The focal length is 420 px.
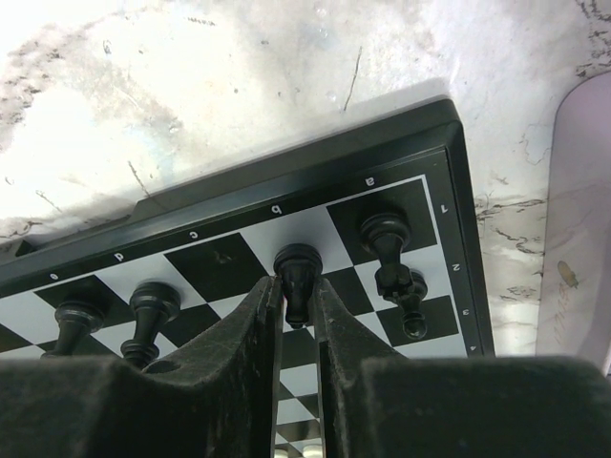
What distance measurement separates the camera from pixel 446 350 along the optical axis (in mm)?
200

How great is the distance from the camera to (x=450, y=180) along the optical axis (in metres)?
0.13

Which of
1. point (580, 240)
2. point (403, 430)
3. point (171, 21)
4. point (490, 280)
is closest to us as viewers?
point (403, 430)

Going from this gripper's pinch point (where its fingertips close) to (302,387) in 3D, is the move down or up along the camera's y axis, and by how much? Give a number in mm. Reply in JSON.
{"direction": "down", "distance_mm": 67}

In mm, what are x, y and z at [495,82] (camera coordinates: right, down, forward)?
(57, -44, 123)

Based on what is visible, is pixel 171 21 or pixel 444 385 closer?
pixel 444 385

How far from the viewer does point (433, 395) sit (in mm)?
31

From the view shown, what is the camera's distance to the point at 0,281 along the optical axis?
0.17 meters

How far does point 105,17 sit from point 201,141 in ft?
0.14

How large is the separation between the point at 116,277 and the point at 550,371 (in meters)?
0.16

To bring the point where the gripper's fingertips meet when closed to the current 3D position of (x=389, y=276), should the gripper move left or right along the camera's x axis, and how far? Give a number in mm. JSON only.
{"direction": "right", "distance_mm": 28}

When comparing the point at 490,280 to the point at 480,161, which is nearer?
the point at 480,161

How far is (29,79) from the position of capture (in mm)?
125

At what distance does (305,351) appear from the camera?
19.9 cm

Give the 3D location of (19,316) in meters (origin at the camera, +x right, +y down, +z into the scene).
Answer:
(-0.125, 0.038, 0.181)

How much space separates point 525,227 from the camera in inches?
6.48

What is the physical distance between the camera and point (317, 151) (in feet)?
0.43

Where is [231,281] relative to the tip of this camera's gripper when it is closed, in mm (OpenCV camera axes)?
(-26, 1, 13)

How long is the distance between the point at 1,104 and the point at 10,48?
2.1 cm

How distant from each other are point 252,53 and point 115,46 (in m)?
0.04

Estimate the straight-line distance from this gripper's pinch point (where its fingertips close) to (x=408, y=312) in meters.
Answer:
0.04

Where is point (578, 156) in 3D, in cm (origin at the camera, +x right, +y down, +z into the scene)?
(8.2, -2.2, 12.3)

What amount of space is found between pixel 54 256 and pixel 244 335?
104mm

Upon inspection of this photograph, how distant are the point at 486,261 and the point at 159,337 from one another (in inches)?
5.92

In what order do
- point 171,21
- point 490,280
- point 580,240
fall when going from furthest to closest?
point 490,280
point 580,240
point 171,21

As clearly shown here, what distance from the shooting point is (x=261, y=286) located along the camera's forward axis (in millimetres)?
129

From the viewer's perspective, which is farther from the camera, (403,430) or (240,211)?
(240,211)
